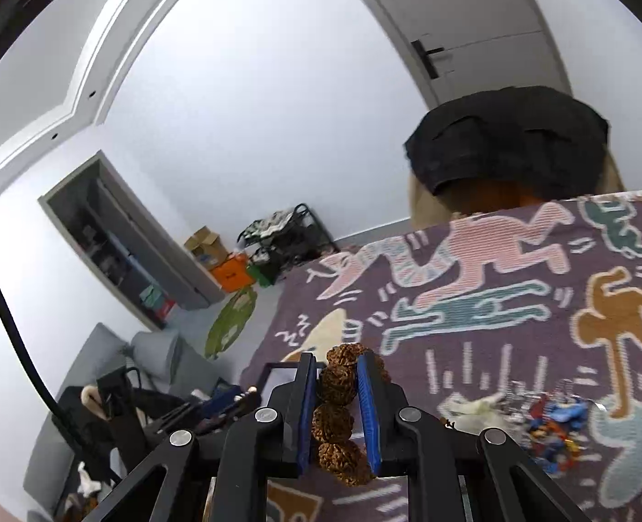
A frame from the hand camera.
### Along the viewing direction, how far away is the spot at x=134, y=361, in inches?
In camera coordinates, the spot at x=134, y=361 has a depth of 61.9 inches.

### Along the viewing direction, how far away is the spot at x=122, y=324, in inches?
In camera coordinates, the spot at x=122, y=324 has a depth of 73.8 inches.

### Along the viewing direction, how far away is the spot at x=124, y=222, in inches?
In camera coordinates, the spot at x=124, y=222 has a depth of 92.2 inches.

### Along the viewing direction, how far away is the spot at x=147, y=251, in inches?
In camera coordinates, the spot at x=147, y=251 has a depth of 101.6 inches.

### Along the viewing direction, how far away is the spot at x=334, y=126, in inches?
In camera coordinates, the spot at x=334, y=126 has a depth of 61.4 inches.

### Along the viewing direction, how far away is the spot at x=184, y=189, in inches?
In camera coordinates, the spot at x=184, y=189 has a depth of 87.5 inches.

